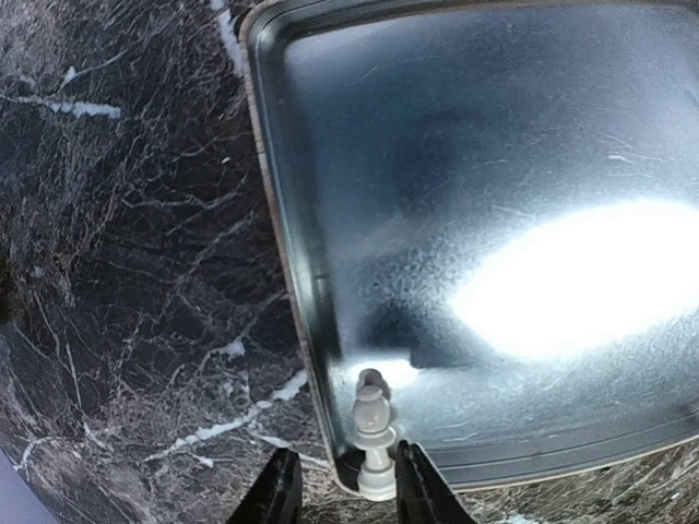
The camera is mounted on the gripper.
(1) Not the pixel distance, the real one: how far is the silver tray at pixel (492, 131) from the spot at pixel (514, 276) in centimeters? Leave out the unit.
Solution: 4.4
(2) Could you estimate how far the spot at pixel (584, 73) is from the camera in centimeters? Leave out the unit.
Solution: 8.6
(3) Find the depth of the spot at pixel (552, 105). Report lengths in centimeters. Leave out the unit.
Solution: 9.1
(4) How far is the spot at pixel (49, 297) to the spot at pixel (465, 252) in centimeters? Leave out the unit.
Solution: 19.4
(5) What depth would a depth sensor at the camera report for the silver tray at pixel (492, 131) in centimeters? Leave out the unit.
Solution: 9.7
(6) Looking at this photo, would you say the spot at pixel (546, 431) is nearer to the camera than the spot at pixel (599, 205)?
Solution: Nope.
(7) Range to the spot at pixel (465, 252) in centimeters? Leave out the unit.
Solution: 10.8
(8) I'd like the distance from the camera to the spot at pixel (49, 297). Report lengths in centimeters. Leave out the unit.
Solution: 15.3
